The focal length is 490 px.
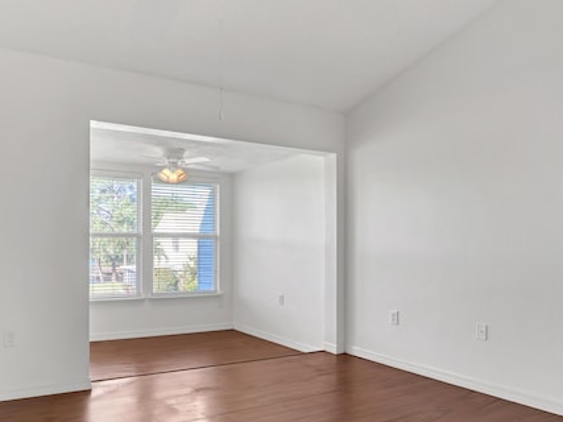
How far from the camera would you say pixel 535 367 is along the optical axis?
365 cm

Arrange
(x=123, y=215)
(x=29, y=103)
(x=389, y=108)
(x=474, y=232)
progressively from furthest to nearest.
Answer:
(x=123, y=215) > (x=389, y=108) > (x=474, y=232) > (x=29, y=103)

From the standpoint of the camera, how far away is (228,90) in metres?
4.43

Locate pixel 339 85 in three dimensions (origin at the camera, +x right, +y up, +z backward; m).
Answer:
(0.53, 1.17, -4.73)

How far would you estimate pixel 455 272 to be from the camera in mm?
4207

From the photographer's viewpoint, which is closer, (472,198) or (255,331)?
(472,198)

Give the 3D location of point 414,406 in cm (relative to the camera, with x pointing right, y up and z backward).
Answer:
(93, -139, -352)

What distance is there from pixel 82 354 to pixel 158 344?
2.13 m

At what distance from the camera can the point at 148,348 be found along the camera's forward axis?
17.8ft

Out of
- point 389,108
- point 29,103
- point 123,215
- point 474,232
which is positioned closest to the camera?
point 29,103

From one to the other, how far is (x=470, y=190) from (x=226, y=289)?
3960 mm

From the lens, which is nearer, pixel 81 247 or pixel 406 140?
pixel 81 247

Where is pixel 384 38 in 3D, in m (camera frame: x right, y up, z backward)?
(0.82, 1.39, -4.17)

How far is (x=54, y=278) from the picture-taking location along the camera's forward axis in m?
3.50

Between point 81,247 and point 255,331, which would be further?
point 255,331

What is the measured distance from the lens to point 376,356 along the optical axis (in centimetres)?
483

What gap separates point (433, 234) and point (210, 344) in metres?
2.94

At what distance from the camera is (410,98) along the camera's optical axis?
4.65 metres

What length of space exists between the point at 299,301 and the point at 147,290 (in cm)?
203

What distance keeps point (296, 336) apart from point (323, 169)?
207cm

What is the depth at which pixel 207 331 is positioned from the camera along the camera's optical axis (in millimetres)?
6736

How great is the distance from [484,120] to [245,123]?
6.47 feet

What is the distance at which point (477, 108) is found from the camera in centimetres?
413
